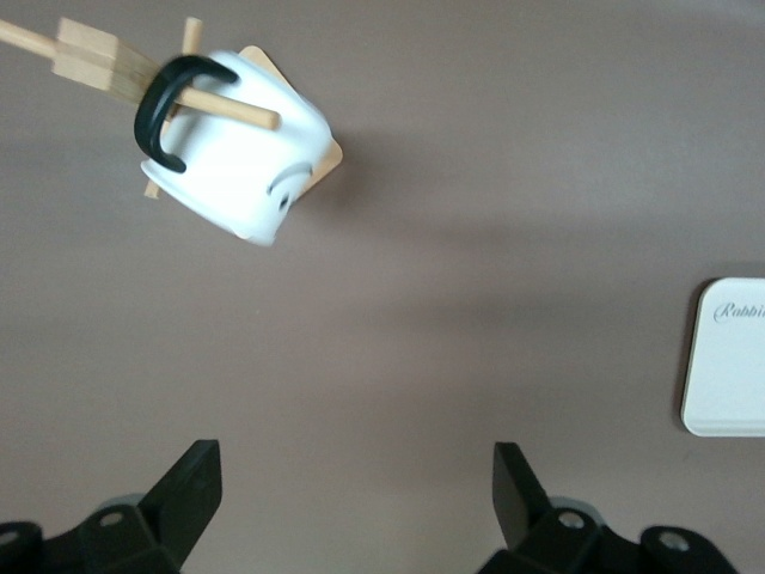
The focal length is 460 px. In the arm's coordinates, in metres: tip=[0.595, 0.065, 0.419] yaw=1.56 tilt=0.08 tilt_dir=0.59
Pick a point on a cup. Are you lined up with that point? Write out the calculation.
Cup: pixel (245, 150)
Spot straight below the gripper: (362, 290)
Error right in the picture ≈ -0.061 m
Error up in the picture ≈ 0.127 m
Picture right, in the arm's axes = (cos(yaw), sin(yaw)) = (cos(1.56), sin(1.56)) = (0.011, 1.000)
Picture up, in the arm's axes = (-sin(yaw), cos(yaw)) = (-1.000, 0.011)
Move = error right * picture right + error up * picture up = -0.061 * (0.011, 1.000) + 0.127 * (-1.000, 0.011) = (-0.128, -0.060) m
Goal = tip + move = (0.595, 0.065) + (-0.128, -0.060) = (0.467, 0.005) m
Distance to move = sqrt((-0.128)^2 + (-0.060)^2) = 0.141 m
Lined up (within 0.02 m)? 0.141 >= 0.02, so no
